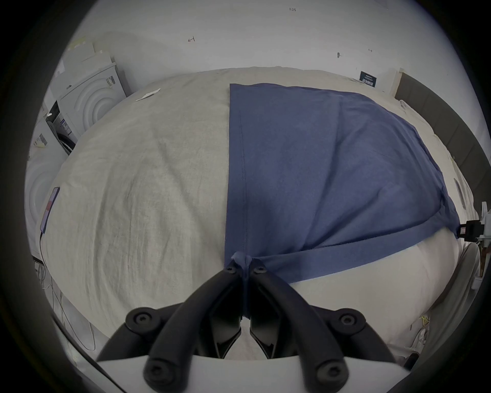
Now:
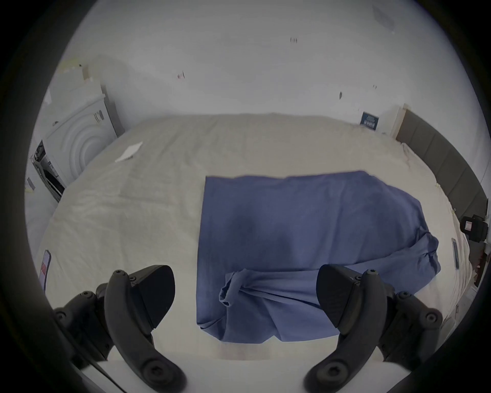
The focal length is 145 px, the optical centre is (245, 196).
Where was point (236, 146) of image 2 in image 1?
[250, 77]
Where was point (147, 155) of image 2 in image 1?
[169, 89]
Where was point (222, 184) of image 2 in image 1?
[243, 87]
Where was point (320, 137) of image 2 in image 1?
[321, 78]
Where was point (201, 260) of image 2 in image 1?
[232, 114]
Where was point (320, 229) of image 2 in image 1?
[327, 108]
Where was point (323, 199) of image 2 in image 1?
[326, 98]
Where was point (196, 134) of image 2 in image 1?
[212, 75]
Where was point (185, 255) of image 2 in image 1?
[217, 114]
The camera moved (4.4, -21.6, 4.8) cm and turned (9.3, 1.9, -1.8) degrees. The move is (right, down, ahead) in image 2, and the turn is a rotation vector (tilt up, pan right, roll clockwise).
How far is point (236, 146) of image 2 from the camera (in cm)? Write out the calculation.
Same point in image 1: (250, 77)
Lens distortion: too large to triangulate
Depth by eye ≈ 44.4 cm
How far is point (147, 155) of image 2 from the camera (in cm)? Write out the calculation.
Same point in image 1: (169, 89)
Lens distortion: too large to triangulate
Depth by eye ≈ 43.0 cm
